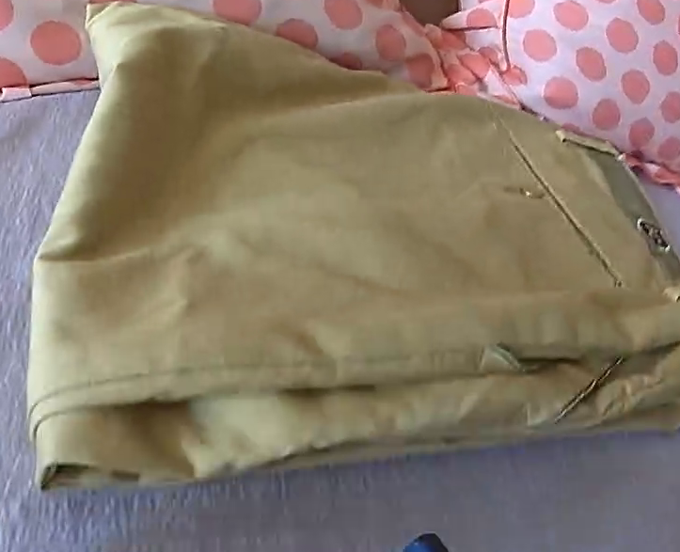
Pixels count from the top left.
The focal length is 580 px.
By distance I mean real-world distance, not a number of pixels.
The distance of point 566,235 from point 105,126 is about 20 cm.
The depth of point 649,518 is 17 cm.
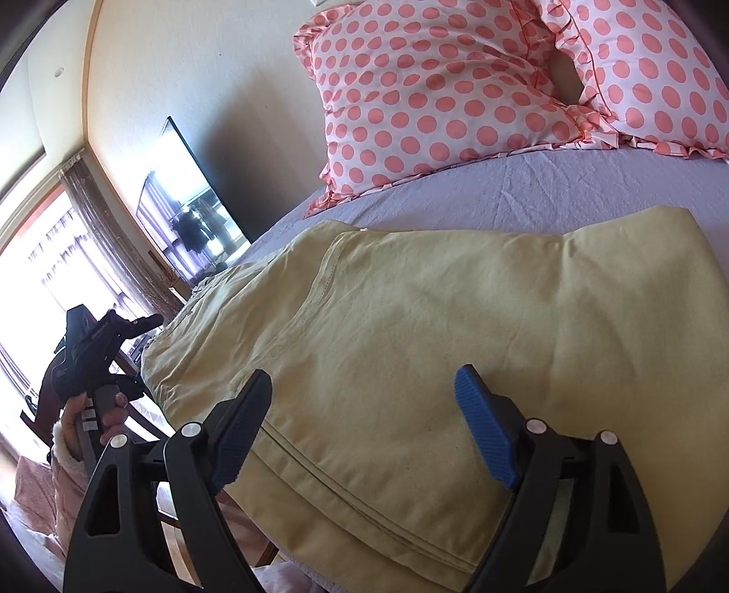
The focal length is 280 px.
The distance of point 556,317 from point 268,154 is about 87 cm.
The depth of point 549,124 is 24 cm.
